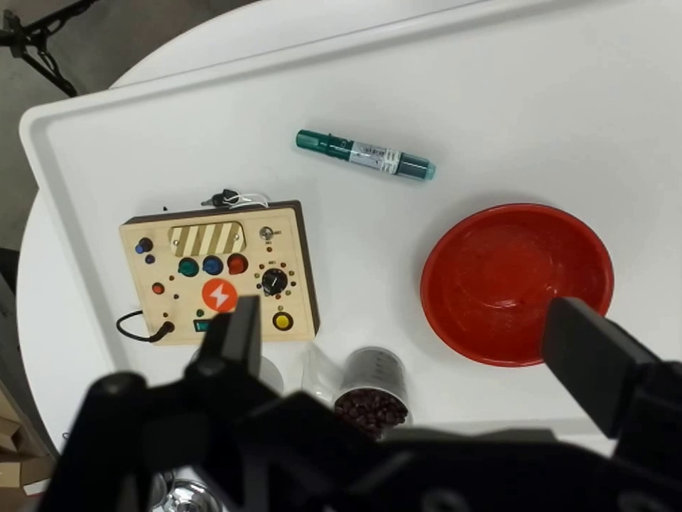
Q: Range to the surface at (347, 352)? Report lengths in m.
A: 0.593
Q: From where this photo was taken, how far away is the surface at (550, 139)? Report lengths in m.
A: 0.483
Q: Is the surface at (516, 417) or is the surface at (354, 432) the farther one from the camera?
A: surface at (516, 417)
Q: how far away is the surface at (542, 380) from the camera in this shot
Report lengths in m.
A: 0.573
Q: So how far is the surface at (347, 352) from the surface at (550, 139)? Report lengths in m.
A: 0.301
Q: How do the surface at (441, 24) and the surface at (102, 208) compare, which is closer to the camera?
A: surface at (441, 24)
Q: Judging from the image, how far is the surface at (354, 432) from the surface at (102, 208)? Report lengths in m.
A: 0.554
